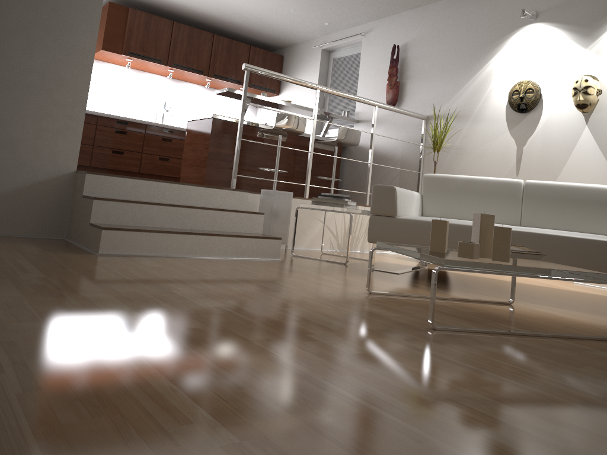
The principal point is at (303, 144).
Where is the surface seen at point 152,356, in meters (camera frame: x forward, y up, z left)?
(1.21, -0.50, 0.35)

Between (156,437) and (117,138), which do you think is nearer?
(156,437)

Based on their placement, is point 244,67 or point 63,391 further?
point 244,67

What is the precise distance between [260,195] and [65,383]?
11.0 ft

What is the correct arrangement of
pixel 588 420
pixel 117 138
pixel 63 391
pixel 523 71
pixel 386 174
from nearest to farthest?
pixel 63 391 → pixel 588 420 → pixel 523 71 → pixel 386 174 → pixel 117 138

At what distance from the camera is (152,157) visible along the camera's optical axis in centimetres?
684

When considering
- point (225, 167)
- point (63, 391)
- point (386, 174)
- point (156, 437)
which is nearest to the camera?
point (156, 437)

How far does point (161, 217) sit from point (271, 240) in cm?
74

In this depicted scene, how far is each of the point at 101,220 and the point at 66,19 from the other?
139 cm

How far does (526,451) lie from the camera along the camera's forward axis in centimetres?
92

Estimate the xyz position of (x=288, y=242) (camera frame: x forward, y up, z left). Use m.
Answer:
(4.50, -0.85, 0.13)

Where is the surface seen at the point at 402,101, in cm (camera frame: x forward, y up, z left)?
(600, 50, -115)

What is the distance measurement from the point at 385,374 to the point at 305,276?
160cm

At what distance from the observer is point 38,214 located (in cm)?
333

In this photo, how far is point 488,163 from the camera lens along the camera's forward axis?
4978 mm

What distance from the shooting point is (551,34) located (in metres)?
4.68

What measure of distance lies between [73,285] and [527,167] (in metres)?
3.97

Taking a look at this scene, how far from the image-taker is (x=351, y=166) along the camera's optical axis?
257 inches

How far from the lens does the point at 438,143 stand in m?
4.82

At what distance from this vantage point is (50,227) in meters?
3.36

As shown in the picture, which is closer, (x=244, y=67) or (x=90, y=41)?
(x=90, y=41)

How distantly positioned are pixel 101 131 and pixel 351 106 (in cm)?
320

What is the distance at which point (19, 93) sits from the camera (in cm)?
328
